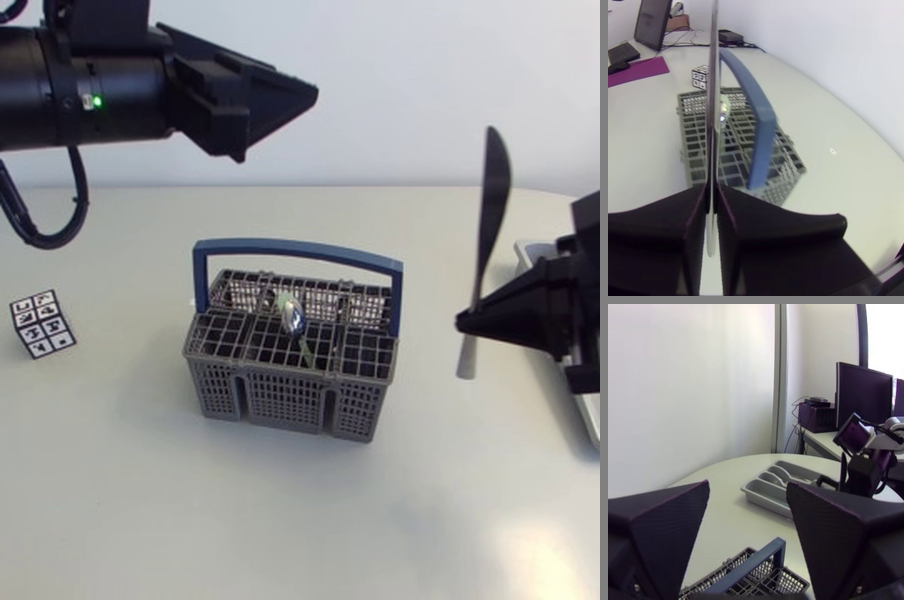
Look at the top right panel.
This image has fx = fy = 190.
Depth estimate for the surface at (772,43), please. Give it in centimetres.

The surface at (772,43) sits about 88.8 cm away.

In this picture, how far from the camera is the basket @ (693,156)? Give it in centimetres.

Around 22.8 cm.

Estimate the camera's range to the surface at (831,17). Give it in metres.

0.556 m, roughly.

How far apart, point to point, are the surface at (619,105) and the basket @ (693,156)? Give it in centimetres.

About 43.3 cm apart.

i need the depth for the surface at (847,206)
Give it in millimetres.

Around 346 mm.

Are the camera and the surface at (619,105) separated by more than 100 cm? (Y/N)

N

